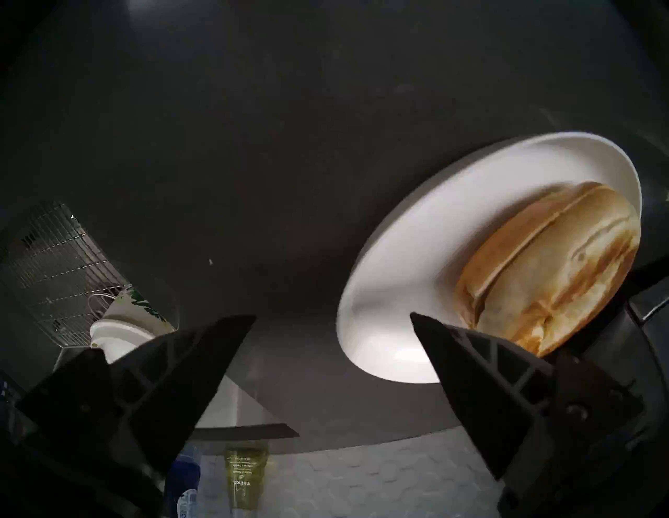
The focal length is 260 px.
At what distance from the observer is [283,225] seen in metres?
0.106

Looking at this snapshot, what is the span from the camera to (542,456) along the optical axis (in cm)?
4.1

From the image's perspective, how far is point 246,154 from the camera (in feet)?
0.283

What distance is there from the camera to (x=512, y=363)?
0.222 feet

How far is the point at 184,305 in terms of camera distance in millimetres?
135

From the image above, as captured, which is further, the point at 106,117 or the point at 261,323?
the point at 261,323

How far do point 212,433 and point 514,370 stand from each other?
0.454 meters

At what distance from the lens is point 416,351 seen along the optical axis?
0.551 feet

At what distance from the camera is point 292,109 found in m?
0.078

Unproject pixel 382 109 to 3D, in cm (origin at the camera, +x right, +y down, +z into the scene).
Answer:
(1.7, -4.7, 8.0)

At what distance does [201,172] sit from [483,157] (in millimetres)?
98

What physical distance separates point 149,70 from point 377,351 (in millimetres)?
170

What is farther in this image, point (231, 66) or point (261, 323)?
point (261, 323)

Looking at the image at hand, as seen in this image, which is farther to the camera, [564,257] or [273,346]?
[273,346]

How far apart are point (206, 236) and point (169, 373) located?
0.060 metres

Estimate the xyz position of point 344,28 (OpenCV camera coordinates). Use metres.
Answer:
(0.004, -0.064, 0.064)

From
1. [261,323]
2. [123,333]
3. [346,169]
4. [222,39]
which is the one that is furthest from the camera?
[123,333]

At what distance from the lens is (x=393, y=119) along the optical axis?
82mm

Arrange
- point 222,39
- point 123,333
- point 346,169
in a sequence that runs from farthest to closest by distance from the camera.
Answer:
point 123,333 > point 346,169 > point 222,39

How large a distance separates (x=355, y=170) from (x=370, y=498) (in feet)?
1.667

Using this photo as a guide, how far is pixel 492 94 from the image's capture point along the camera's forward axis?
7.7cm

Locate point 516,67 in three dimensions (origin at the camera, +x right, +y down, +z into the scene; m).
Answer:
(0.063, -0.063, 0.071)

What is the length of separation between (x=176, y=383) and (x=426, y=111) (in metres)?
0.115
